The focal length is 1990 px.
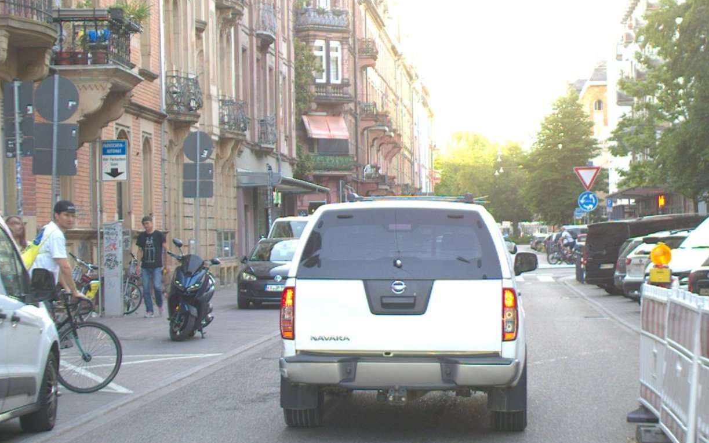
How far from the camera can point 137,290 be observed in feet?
117

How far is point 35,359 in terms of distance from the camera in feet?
45.4

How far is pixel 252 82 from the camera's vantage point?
58.0m

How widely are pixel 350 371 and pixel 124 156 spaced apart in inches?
880

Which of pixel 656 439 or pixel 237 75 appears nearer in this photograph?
pixel 656 439

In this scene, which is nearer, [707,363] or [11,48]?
[707,363]

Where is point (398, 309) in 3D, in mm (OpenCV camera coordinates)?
(313, 616, 14048)

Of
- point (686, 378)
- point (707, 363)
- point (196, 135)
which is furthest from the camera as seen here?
point (196, 135)

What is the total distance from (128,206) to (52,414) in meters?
24.5

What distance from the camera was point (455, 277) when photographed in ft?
46.1

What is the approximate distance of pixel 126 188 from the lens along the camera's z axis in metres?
38.9

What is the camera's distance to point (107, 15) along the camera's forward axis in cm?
3294

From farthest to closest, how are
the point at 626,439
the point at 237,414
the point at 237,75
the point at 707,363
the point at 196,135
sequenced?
the point at 237,75
the point at 196,135
the point at 237,414
the point at 626,439
the point at 707,363

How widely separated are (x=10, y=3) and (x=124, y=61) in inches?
213

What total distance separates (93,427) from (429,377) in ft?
9.81

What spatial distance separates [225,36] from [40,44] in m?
21.9

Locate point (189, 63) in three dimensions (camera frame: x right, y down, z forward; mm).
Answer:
(-3875, -3680, 46714)

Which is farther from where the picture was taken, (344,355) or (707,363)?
(344,355)

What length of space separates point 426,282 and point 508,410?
1275 mm

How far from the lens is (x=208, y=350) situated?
82.6 ft

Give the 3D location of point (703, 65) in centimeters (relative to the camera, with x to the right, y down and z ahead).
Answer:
(1073, -476, 6110)

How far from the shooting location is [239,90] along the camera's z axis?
5576cm

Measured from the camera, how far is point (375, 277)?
46.3 ft
